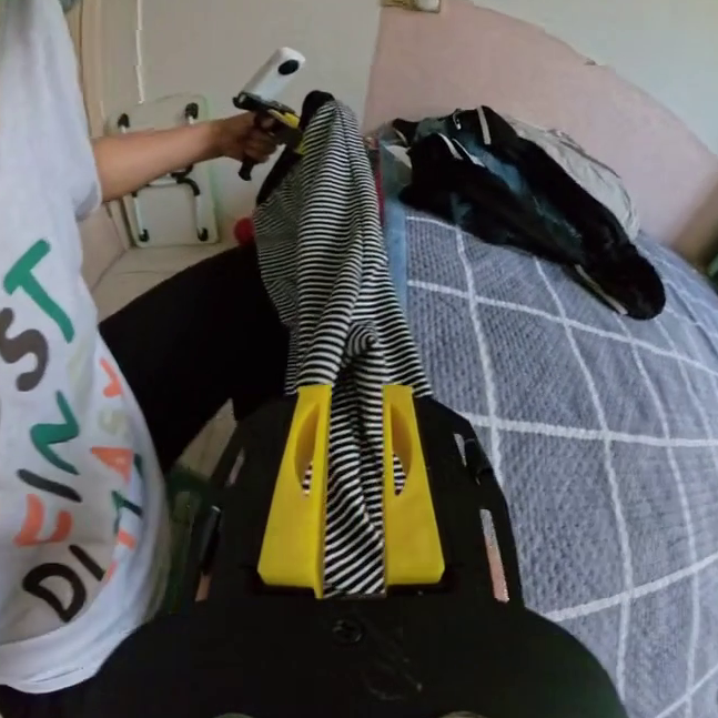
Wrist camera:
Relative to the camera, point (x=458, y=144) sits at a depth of 42 cm.
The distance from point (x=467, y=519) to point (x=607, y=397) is 34 cm.
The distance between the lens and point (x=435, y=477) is 8 cm.
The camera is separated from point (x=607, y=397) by 29 cm.
